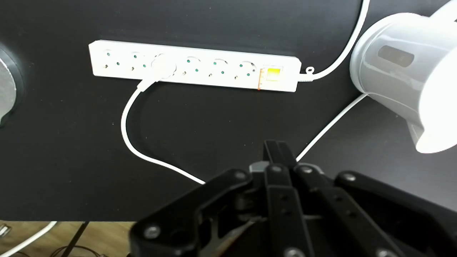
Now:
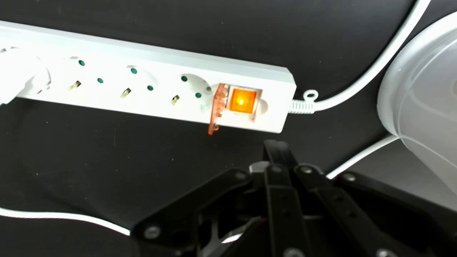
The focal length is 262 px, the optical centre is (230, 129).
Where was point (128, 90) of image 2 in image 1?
[211, 74]
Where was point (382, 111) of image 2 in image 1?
[353, 78]
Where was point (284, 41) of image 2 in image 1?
[292, 42]
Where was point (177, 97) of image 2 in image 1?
[236, 76]
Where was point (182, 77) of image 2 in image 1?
[240, 64]
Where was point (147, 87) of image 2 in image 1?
[221, 72]
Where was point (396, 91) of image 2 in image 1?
[357, 63]
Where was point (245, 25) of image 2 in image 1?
[271, 35]
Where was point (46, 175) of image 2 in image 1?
[152, 137]
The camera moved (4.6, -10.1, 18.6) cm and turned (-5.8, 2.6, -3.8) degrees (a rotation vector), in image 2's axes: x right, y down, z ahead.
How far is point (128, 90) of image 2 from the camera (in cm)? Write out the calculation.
In image 1: (211, 74)
Lens distortion: small
Without the rotation = (211, 74) rotated by (5.8, -2.6, 3.8) degrees = (203, 44)
Shift in x = 203 - 128 = 75 px
Pixels from centre = 203 - 230 = -27 px
Depth = (focal length × move right - pixels from centre × move ahead) / shift = (262 × 4.6 - (-27) × 18.6) / 75 = (1205.2 - (-502.2)) / 75 = 1707.4 / 75 = 22.8 cm
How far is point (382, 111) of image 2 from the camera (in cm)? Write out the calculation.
In image 1: (353, 78)
Lens distortion: small
Without the rotation = (353, 78) rotated by (5.8, -2.6, 3.8) degrees = (345, 59)
Shift in y = 59 - 111 = -52 px
Pixels from centre = 59 - 129 = -70 px
Depth = (focal length × move down - pixels from centre × move ahead) / shift = (262 × (-10.1) - (-70) × 18.6) / (-52) = (-2646.2 - (-1302)) / (-52) = -1344.2 / (-52) = 25.9 cm
